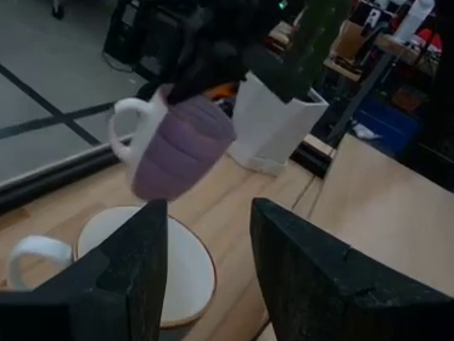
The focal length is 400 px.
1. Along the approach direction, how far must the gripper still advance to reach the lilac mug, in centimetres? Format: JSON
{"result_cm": 21.9}
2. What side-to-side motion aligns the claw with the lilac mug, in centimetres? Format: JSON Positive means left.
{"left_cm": 0.6}
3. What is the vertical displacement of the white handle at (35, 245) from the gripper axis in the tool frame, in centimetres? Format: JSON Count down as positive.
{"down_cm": 8.6}
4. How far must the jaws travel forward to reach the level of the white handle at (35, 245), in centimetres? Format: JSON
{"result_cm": 11.6}
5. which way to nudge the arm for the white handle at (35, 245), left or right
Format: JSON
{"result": "left"}
